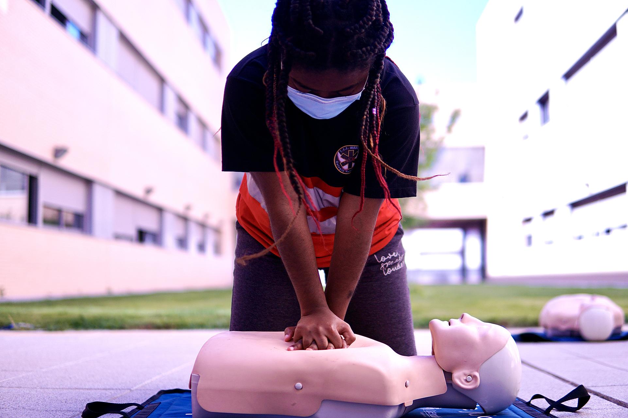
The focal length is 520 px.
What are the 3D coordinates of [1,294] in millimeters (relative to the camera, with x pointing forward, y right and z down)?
(6218, -3735, 1027)

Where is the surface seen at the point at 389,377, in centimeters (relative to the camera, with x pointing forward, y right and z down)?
(132, 19, 43)

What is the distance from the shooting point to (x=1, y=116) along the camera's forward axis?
6043 millimetres

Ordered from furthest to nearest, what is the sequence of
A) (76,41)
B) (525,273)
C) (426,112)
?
(525,273), (426,112), (76,41)

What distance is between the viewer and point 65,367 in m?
2.42

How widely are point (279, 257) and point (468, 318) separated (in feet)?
2.34

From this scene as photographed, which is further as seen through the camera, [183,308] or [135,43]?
[135,43]

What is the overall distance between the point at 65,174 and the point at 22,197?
1135 millimetres

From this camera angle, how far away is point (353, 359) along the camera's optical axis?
1.32 m

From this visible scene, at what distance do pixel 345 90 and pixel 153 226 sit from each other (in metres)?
11.0

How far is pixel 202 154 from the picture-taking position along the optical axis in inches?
598

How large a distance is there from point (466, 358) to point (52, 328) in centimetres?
366

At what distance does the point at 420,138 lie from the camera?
1.67 m

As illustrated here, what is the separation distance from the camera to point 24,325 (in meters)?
4.08

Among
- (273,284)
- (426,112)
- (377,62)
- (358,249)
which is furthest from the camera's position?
(426,112)

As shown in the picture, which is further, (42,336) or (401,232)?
(42,336)

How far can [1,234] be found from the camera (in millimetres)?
6121

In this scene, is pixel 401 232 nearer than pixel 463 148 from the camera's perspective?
Yes

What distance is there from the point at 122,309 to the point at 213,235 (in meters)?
11.8

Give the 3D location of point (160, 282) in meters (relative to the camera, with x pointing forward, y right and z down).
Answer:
(11.59, -3.43, 1.65)

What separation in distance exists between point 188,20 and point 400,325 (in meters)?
14.0

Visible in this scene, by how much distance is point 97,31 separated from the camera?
862cm

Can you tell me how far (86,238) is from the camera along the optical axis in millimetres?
8172
